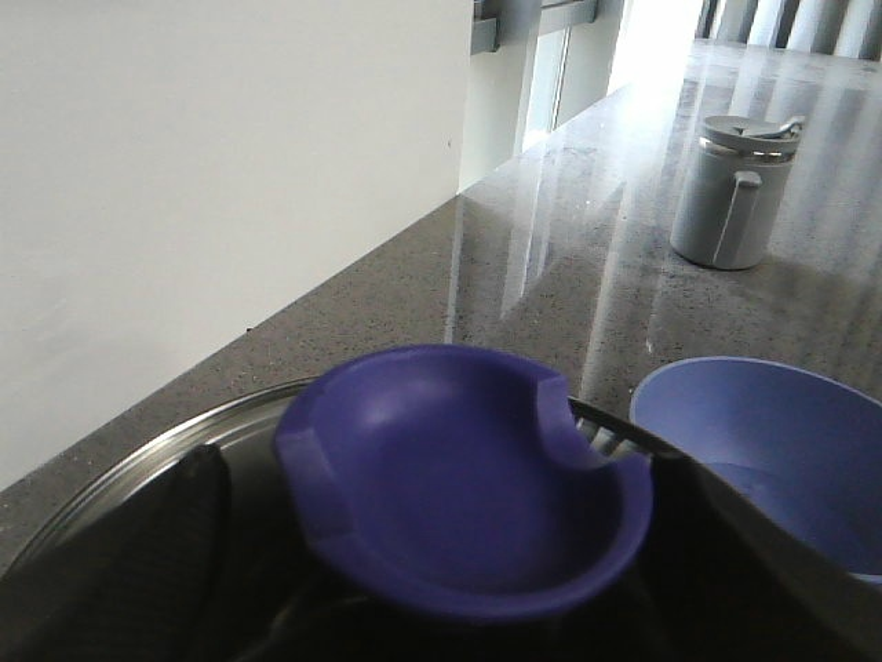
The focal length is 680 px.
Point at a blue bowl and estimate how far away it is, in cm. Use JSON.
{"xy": [448, 486], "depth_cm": 11.4}
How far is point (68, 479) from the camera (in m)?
0.345
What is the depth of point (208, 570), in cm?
9.9
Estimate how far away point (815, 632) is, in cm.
6.8
